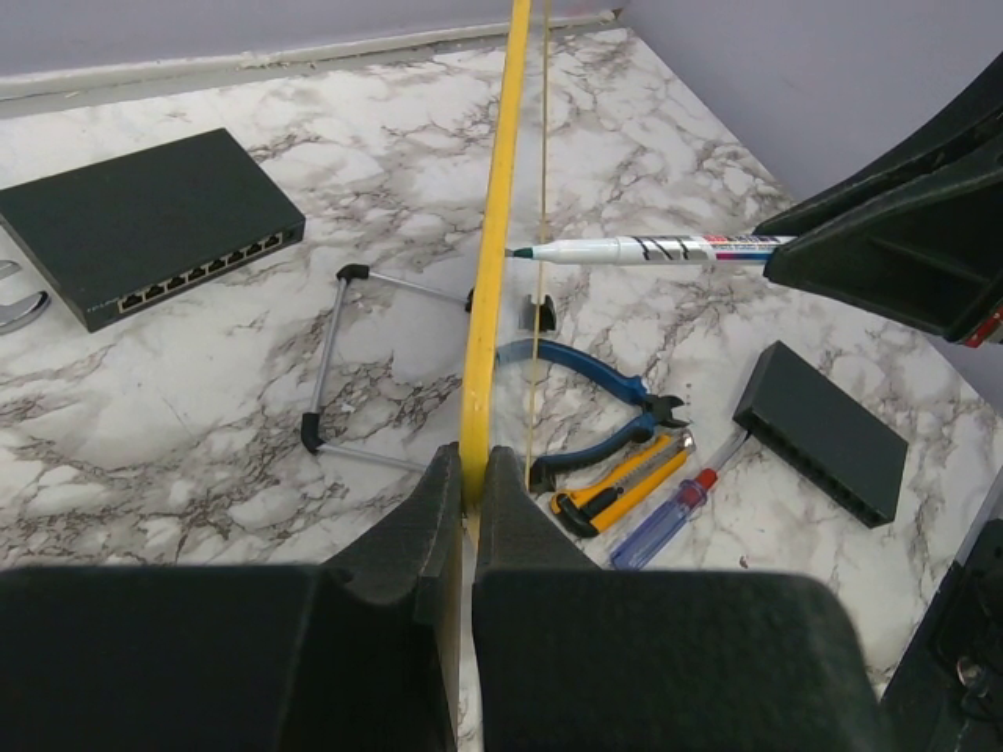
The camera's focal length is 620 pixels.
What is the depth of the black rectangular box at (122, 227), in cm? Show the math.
Physical size ≈ 15.9 cm
Opposite edges: (36, 265), (259, 168)
Size in the image = sqrt((259 - 36)^2 + (265 - 168)^2) = 243 px
Distance from the camera = focal length * physical size / size in the image = 620 * 15.9 / 243 = 40.6 cm
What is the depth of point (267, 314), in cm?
42.3
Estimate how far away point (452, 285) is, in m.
0.496
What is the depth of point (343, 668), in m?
0.047
